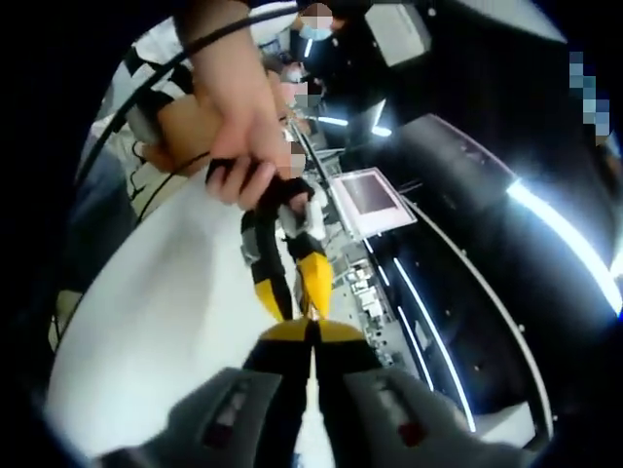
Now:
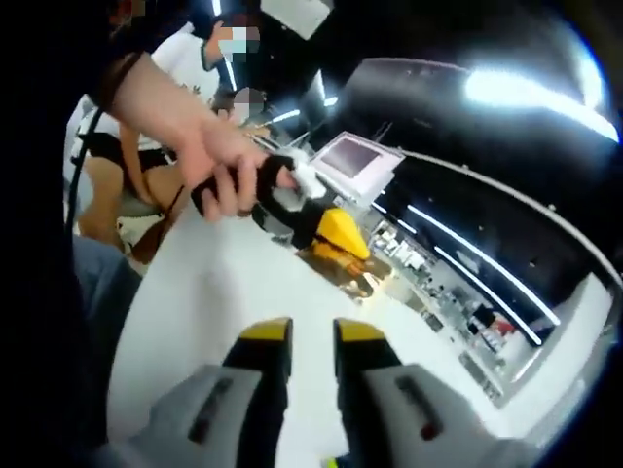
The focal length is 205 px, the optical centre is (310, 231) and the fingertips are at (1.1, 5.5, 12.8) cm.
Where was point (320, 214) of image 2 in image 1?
[307, 253]
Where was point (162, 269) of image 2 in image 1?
[154, 223]
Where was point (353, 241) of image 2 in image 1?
[321, 294]
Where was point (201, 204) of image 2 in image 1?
[210, 174]
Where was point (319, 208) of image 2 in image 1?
[310, 247]
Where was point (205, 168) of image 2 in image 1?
[235, 150]
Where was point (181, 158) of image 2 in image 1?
[222, 128]
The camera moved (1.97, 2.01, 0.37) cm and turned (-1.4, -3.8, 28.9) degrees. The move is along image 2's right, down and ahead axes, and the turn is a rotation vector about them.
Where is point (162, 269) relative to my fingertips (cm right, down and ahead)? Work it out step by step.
In image 1: (154, 223)
Lens distortion: too large to triangulate
Estimated depth ≈ 14.7 cm
Right of the camera ≈ -13.4 cm
Down from the camera ≈ 3.4 cm
Offset = (right, down, depth) - fingertips = (-13.4, 3.4, 14.7) - (1.1, 5.5, 12.8) = (-14.5, -2.1, 1.9) cm
Between the fingers? no
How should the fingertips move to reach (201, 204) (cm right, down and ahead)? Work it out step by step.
In image 1: (210, 174)
Lens distortion: too large to triangulate
Estimated depth ≈ 19.8 cm
Right of the camera ≈ -11.9 cm
Down from the camera ≈ -2.9 cm
Offset = (right, down, depth) - fingertips = (-11.9, -2.9, 19.8) - (1.1, 5.5, 12.8) = (-13.0, -8.4, 7.0) cm
Between the fingers? no
